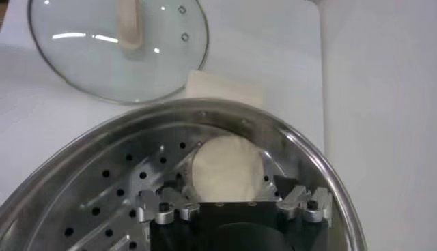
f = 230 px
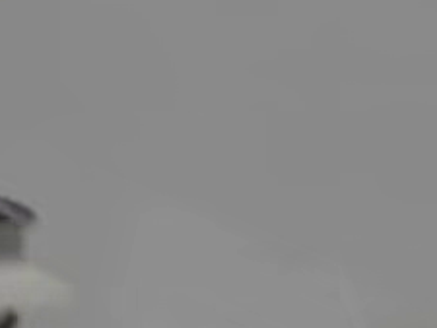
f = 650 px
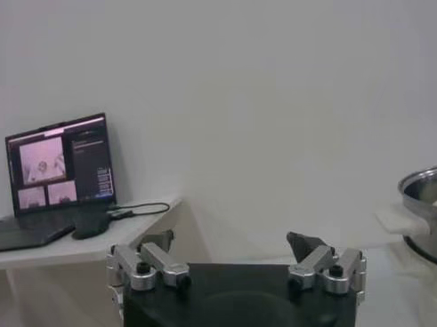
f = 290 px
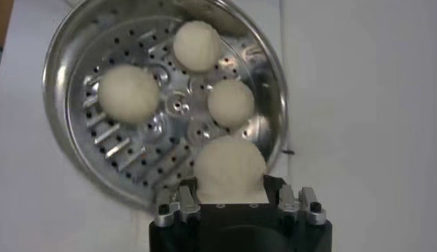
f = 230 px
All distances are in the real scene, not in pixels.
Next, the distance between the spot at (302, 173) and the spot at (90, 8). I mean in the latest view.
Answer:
I get 49.0 cm.
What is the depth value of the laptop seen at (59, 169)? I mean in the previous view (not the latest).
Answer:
About 84.0 cm.
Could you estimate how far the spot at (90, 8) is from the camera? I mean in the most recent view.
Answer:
26.3 cm from the camera.
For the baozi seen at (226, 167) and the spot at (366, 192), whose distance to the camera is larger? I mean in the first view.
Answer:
It would be the spot at (366, 192).
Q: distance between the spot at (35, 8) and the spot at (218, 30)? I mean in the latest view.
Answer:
Estimated: 36.3 cm.
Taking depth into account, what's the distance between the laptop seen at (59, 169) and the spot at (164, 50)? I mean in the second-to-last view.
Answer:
Best guess: 45.0 cm.
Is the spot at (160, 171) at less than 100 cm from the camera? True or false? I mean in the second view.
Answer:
True
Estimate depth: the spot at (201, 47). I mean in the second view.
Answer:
Estimated at 70.1 cm.
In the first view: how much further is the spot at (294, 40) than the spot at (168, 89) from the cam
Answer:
About 9.4 cm further away.
